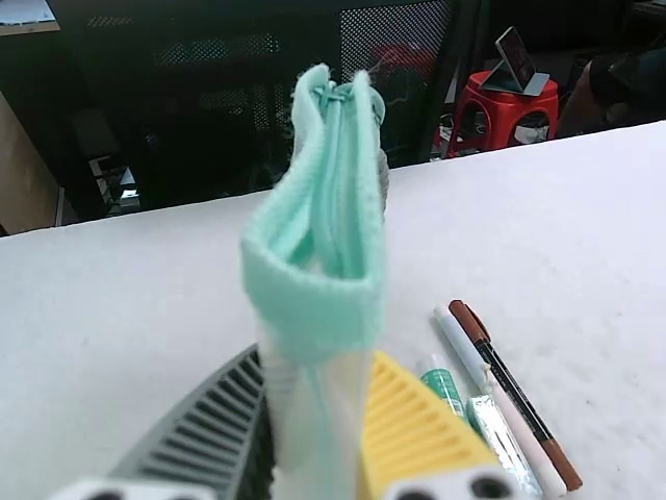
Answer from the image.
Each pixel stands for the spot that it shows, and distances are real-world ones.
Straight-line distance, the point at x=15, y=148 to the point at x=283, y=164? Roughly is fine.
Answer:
82 centimetres or so.
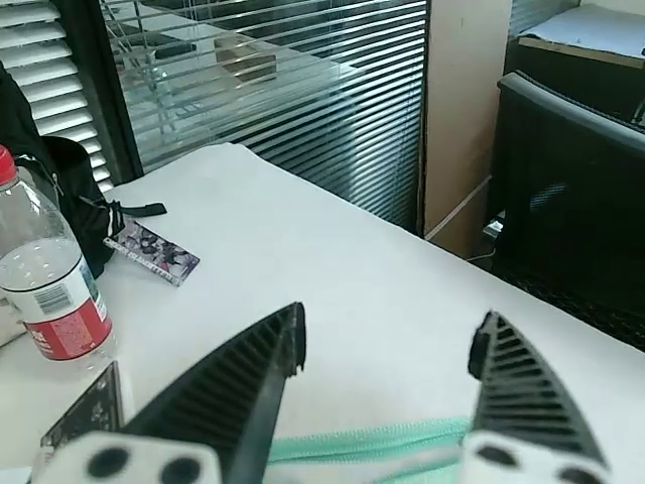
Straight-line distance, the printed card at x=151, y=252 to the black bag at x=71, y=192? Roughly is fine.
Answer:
11 centimetres or so.
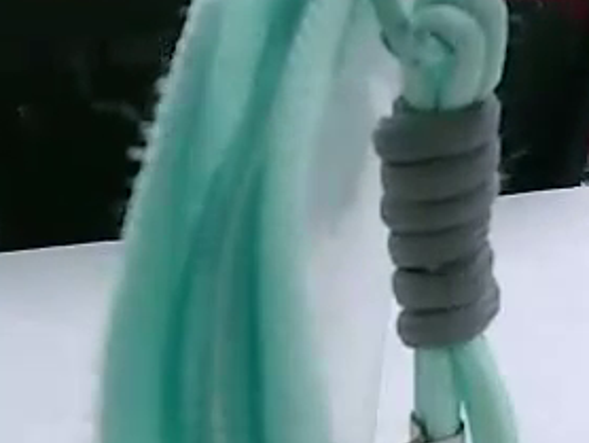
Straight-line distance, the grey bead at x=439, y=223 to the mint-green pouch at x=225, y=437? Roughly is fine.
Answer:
6 centimetres or so.
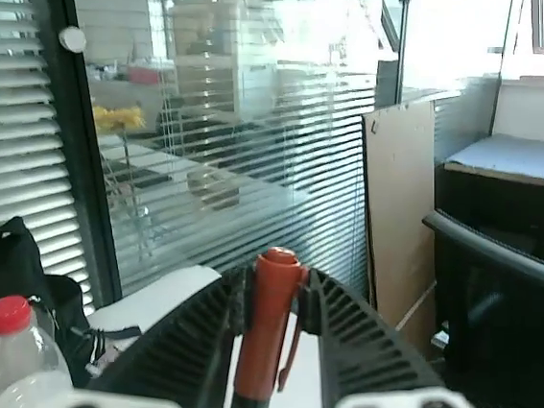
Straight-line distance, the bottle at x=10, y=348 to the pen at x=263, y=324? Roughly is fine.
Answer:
34 centimetres or so.
